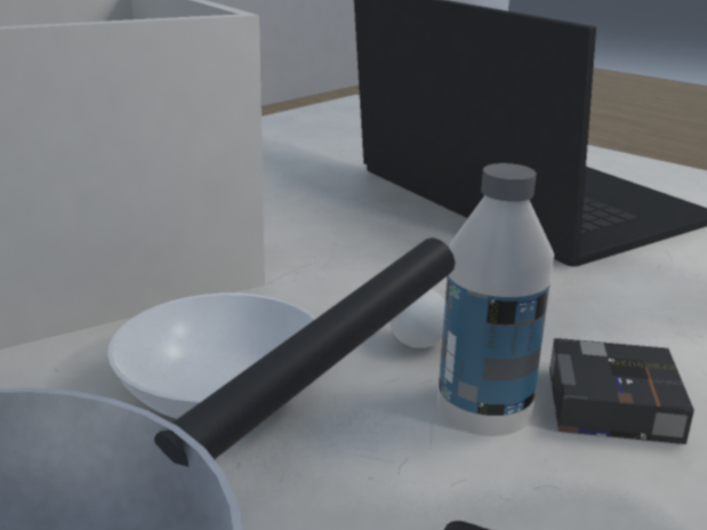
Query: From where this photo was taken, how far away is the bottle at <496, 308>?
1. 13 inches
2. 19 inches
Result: 2
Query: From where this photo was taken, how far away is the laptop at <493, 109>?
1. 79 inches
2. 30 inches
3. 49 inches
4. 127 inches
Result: 2
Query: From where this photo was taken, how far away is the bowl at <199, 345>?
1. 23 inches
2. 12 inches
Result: 1
